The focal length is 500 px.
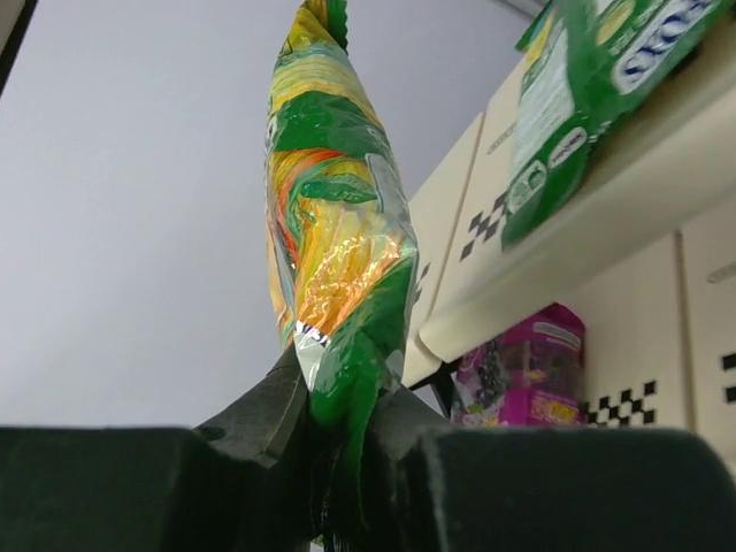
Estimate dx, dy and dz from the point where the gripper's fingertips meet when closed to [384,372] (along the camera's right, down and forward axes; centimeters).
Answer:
(1.4, -0.1, -5.2)

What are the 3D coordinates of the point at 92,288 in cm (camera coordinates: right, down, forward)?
(-32.4, 1.4, 56.0)

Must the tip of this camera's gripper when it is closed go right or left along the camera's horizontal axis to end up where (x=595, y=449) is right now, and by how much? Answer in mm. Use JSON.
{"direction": "right", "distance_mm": 26}

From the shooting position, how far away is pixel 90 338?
0.560m

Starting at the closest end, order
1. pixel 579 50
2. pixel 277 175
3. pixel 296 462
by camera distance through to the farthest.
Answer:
pixel 296 462 → pixel 277 175 → pixel 579 50

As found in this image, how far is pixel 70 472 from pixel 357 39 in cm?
65.7

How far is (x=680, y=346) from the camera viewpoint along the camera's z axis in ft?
1.292

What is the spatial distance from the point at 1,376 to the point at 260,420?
61.9 centimetres

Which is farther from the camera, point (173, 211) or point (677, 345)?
point (173, 211)

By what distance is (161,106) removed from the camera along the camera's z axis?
0.573 m

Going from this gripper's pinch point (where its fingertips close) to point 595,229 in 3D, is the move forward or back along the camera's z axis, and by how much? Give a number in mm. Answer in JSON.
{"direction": "forward", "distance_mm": 40}

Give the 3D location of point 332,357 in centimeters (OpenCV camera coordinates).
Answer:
(-0.7, 1.5, 9.4)

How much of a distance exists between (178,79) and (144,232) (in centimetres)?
18.6

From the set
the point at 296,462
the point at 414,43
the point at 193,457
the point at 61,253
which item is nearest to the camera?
the point at 193,457

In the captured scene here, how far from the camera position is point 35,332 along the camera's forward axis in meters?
0.546

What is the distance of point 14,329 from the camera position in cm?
54.1

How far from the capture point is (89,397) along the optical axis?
22.00 inches

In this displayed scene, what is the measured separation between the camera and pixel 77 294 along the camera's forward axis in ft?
1.824

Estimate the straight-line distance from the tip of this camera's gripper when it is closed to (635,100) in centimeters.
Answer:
13.3

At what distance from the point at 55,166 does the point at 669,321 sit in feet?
2.104

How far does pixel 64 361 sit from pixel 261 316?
9.22 inches

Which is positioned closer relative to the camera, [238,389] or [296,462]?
[296,462]

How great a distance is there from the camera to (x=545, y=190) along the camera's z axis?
0.221m

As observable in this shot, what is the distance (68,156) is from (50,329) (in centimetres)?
20.2

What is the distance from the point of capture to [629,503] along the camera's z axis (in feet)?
0.103

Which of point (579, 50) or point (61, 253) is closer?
point (579, 50)

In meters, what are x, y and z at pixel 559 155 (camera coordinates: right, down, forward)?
(0.080, -0.050, 0.215)
